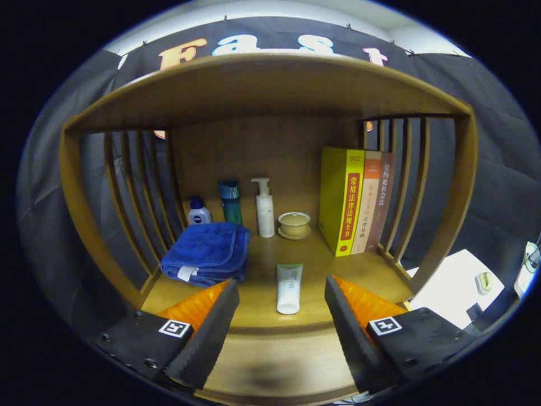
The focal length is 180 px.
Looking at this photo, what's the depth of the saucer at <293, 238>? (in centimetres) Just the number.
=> 45.3
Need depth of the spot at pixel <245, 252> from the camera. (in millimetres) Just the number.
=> 343
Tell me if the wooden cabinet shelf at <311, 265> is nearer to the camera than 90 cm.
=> Yep
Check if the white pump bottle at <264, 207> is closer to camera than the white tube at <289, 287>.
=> Nope
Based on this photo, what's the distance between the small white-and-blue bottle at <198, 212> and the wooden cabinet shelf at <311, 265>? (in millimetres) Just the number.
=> 308
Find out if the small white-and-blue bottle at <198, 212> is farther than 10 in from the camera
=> Yep
